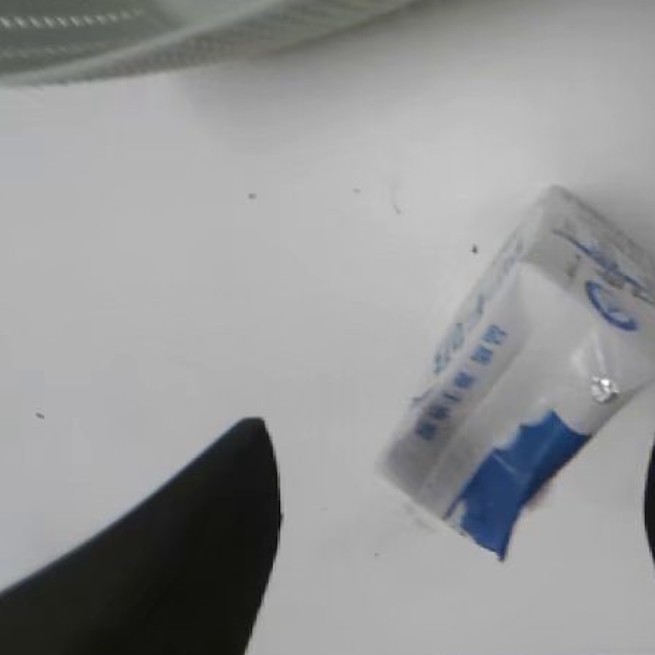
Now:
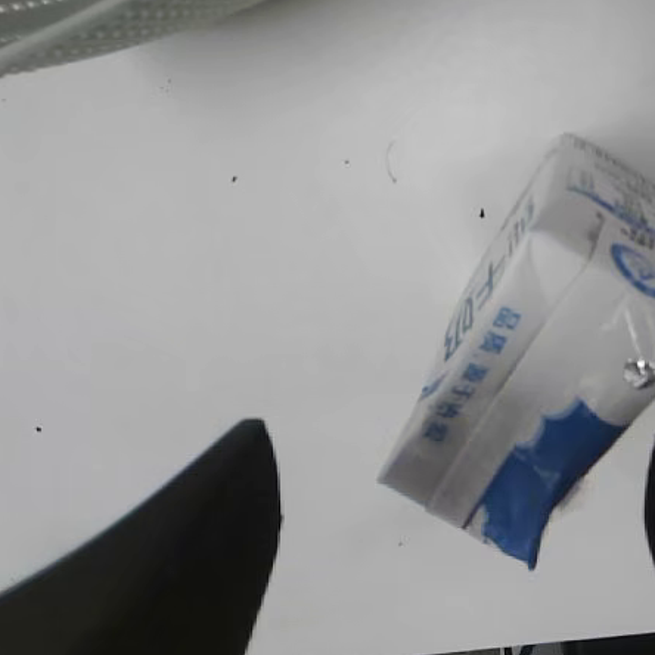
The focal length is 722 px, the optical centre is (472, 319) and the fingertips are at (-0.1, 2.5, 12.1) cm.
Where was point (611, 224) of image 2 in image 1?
[587, 265]
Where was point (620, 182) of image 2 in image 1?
[598, 231]
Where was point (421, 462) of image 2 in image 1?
[412, 456]
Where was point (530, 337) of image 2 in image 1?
[513, 353]
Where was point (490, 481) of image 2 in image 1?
[470, 478]
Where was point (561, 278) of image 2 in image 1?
[542, 303]
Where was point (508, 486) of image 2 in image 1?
[485, 483]
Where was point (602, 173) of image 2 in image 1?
[583, 222]
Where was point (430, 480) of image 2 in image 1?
[418, 473]
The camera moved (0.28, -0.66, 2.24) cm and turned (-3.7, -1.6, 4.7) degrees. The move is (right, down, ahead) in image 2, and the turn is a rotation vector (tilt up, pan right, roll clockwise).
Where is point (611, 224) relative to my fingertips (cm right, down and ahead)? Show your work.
Same point in image 1: (587, 265)
Lens distortion: small
Corrected for the turn = (587, 265) rotated by (3.7, 1.6, -4.7) degrees = (602, 207)
Shift in y = 207 - 224 = -17 px
Pixels from centre = 207 - 319 = -112 px
Depth = (focal length * move down - pixels from centre * move ahead) / shift = (722 * (-0.66) - (-112) * 2.24) / (-17) = (-476.52 - (-250.88)) / (-17) = -225.64 / (-17) = 13.3 cm
Right of the camera = (x - centre x) * depth / focal length = (611 - 472) * 13.3 / 722 = 2.6 cm
Down from the camera = (y - centre y) * depth / focal length = (224 - 319) * 13.3 / 722 = -1.8 cm
From the fingertips = (right, down, depth) - fingertips = (2.6, -1.8, 13.3) - (-0.1, 2.5, 12.1) = (2.7, -4.3, 1.2) cm
Between the fingers? no
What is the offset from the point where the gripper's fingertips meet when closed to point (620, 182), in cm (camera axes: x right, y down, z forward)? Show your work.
Same point in image 1: (598, 231)
Lens distortion: small, but the shift is too small to rely on once the turn is undone
Estimated depth: about 17.5 cm
Right of the camera = (x - centre x) * depth / focal length = (620 - 472) * 17.5 / 722 = 3.6 cm
Down from the camera = (y - centre y) * depth / focal length = (182 - 319) * 17.5 / 722 = -3.3 cm
From the fingertips = (right, down, depth) - fingertips = (3.6, -3.3, 17.5) - (-0.1, 2.5, 12.1) = (3.7, -5.8, 5.4) cm
Between the fingers? no
